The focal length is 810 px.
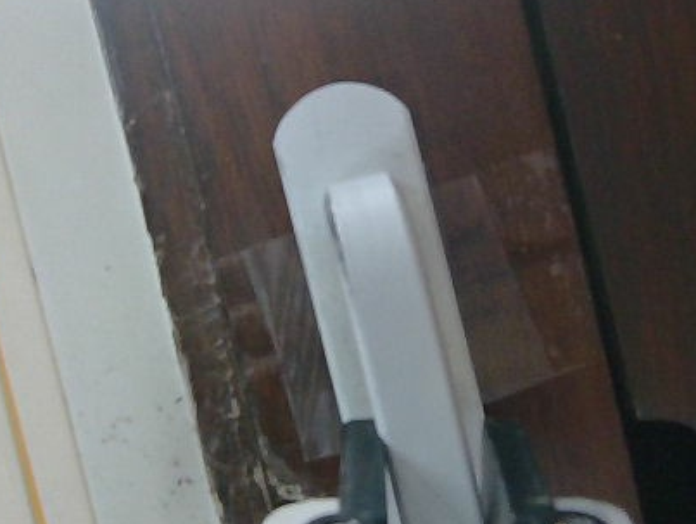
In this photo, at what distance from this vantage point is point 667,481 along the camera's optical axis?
0.175 metres

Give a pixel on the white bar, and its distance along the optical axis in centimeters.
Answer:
(380, 291), 14.1 centimeters

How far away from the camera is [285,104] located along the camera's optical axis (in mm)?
173

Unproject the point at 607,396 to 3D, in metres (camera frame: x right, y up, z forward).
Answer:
(0.056, -0.029, 0.174)

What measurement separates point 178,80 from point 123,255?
4.0cm

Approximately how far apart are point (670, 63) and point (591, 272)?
0.049 meters

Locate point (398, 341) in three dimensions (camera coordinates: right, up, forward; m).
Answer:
(0.009, -0.014, 0.140)

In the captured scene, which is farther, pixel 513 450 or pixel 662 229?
pixel 662 229

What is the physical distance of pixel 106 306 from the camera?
0.594 feet

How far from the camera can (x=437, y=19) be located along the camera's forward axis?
0.172 metres

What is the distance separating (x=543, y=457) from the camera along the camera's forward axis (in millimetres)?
174

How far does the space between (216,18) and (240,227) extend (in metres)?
0.045

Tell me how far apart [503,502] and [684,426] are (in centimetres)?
7.0

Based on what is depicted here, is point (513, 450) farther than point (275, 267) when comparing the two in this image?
No

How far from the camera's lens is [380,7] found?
0.564 ft

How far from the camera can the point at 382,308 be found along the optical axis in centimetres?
14.1

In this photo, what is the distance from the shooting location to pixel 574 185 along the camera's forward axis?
0.173m
